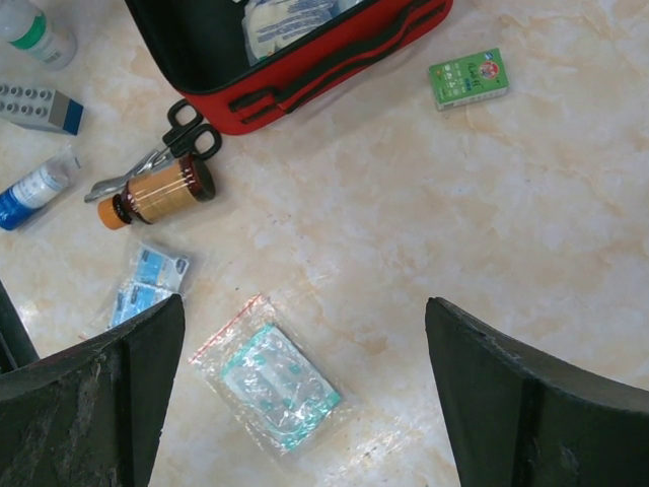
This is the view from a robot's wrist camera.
How far is point (277, 75) from me, looking through this camera? -> 33.4 cm.
How far back from the lens is point (550, 153)? -> 36.3 cm.
How far is point (522, 60) from me, looking through this camera? -> 37.4 cm.
Give me the depth of point (61, 182). -> 40.7 cm.
How far does point (194, 246) lie from the point of view of this shot? -> 40.2 cm.
Less than 100 cm between the lens and point (84, 98)? (yes/no) -> Yes.
Estimate, in the real 3D scene, the distance from point (61, 182) to point (522, 60). -> 43.0 cm.
What depth would a depth sensor at the camera report for point (581, 89)? -> 36.5 cm.
